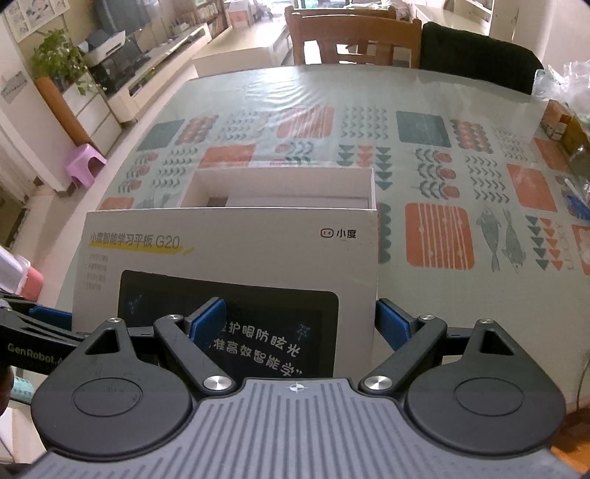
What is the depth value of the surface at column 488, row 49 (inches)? Looks like 20.8 in.
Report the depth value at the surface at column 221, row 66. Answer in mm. About 1915 mm.
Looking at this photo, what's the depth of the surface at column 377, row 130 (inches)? 18.1 in or so.
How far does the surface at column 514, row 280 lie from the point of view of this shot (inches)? Approximately 11.3 in.
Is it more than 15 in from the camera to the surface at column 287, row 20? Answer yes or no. yes
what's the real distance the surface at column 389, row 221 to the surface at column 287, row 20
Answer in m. Estimated: 0.847 m.
